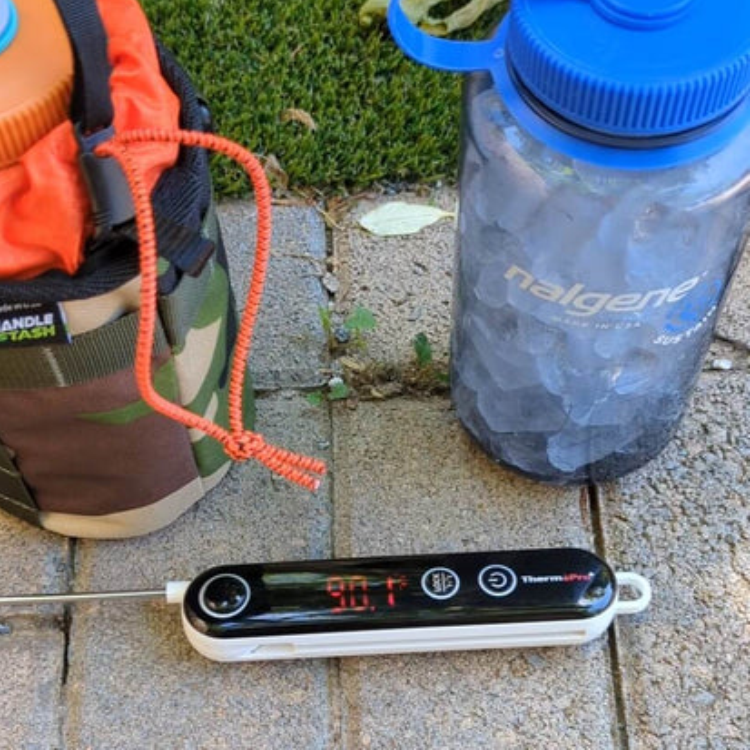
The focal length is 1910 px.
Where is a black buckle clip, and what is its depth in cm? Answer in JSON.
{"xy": [104, 184], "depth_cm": 57.1}
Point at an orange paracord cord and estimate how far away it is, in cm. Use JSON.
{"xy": [246, 329], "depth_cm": 62.4}
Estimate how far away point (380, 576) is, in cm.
67.6
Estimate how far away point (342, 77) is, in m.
0.852
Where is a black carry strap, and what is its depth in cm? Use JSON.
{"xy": [98, 95], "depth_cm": 56.4}
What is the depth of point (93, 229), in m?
0.588
